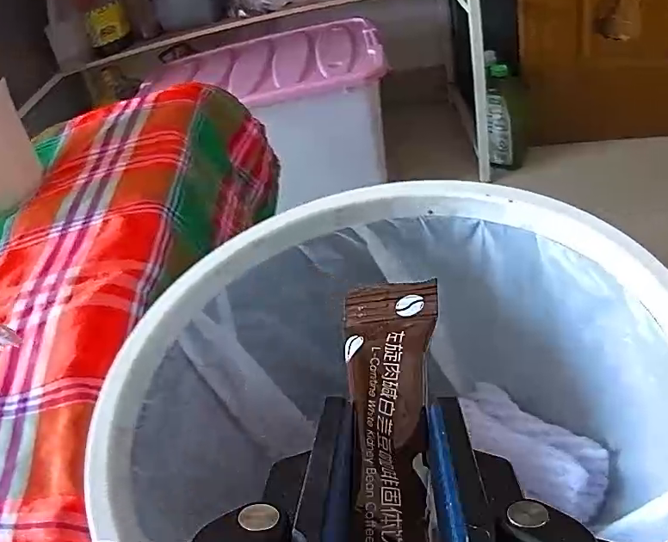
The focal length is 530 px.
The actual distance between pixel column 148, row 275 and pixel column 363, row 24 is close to 986 millimetres.
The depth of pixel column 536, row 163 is 1119 millimetres.
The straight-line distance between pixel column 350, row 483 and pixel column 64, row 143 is 434 millimetres.
